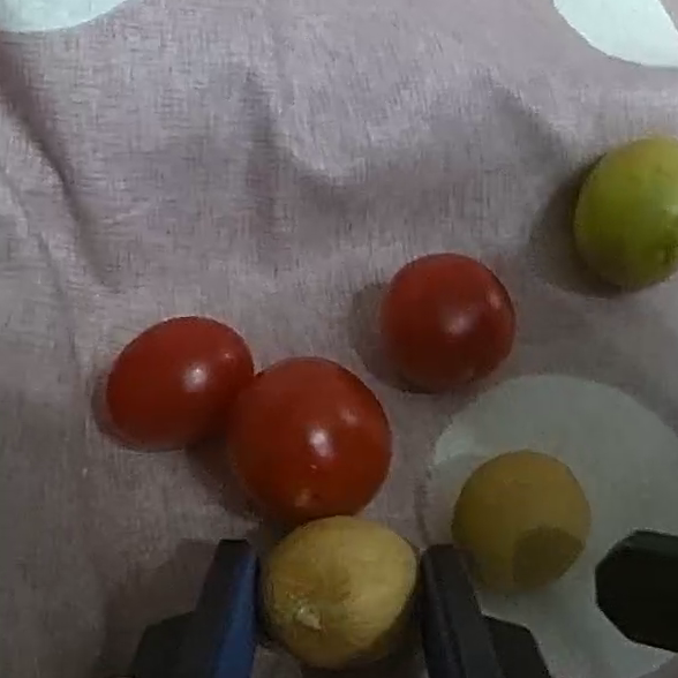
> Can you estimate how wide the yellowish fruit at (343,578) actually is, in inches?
1.0
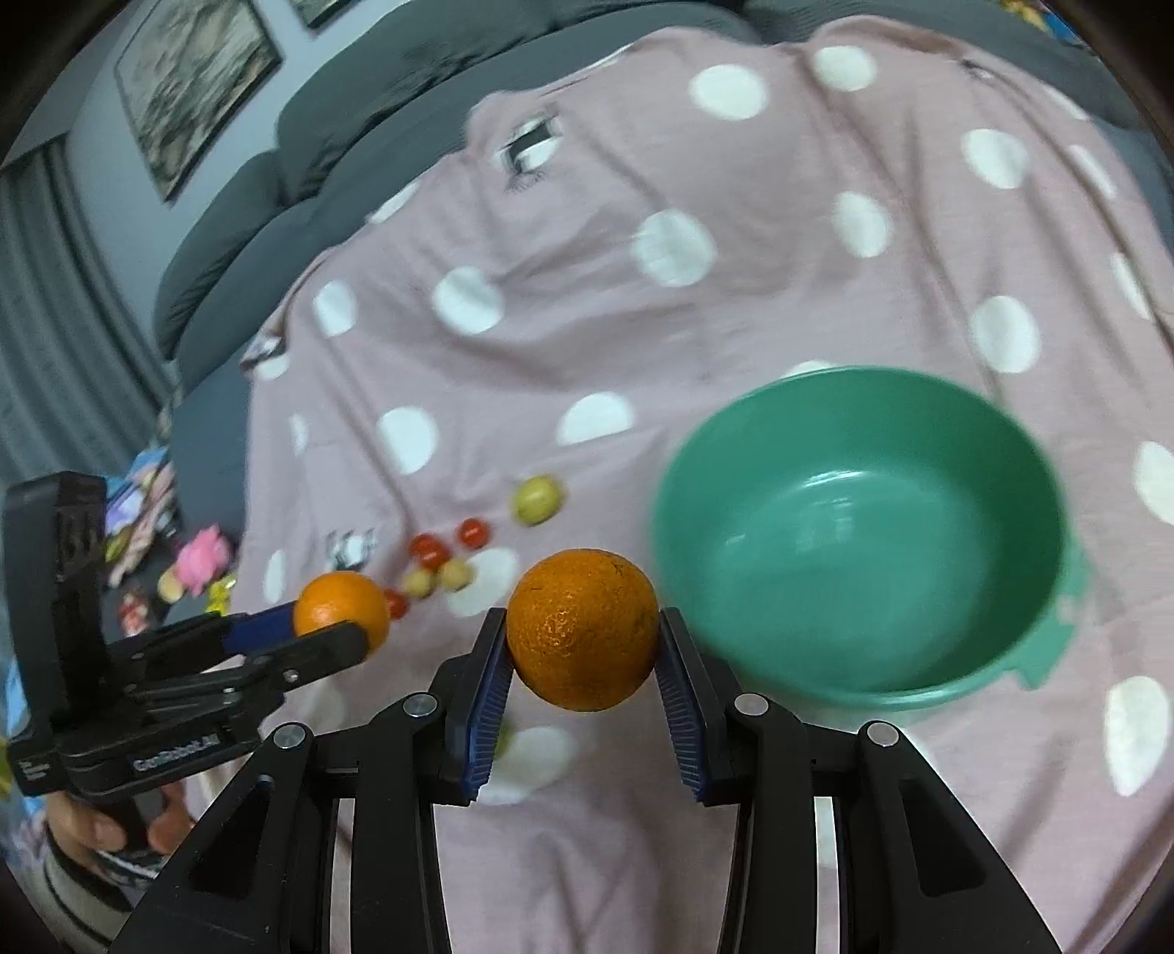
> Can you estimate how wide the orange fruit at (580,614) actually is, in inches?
1.4
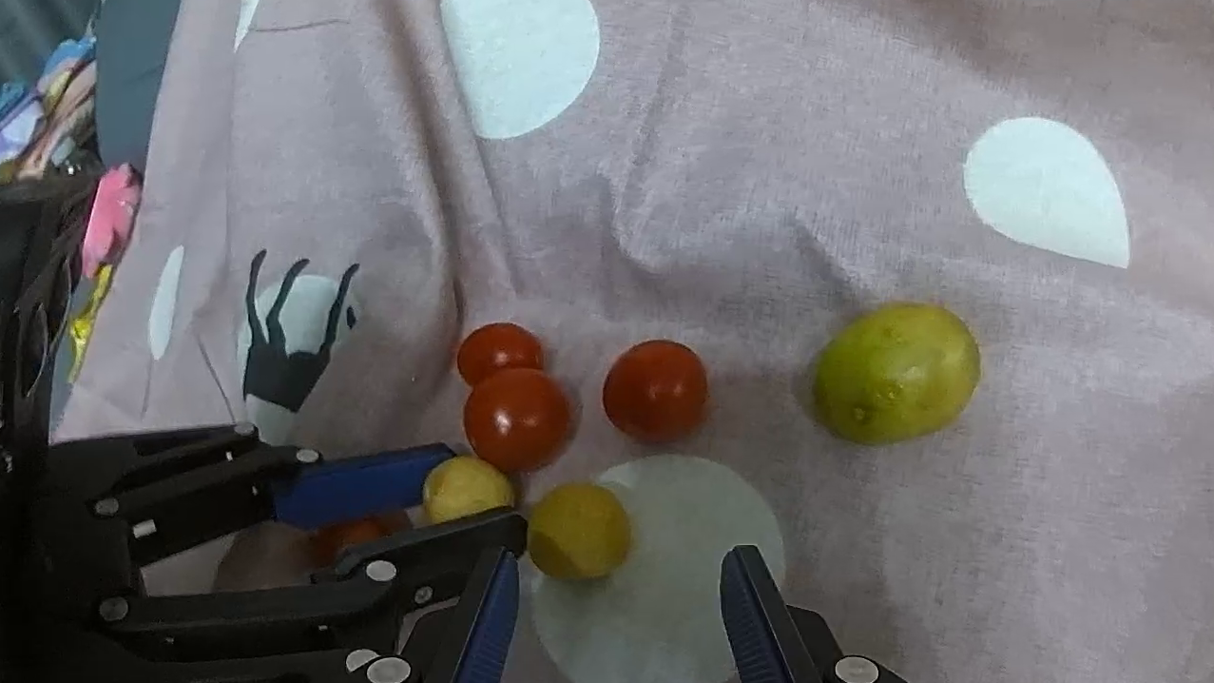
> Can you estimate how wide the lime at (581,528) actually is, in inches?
1.0
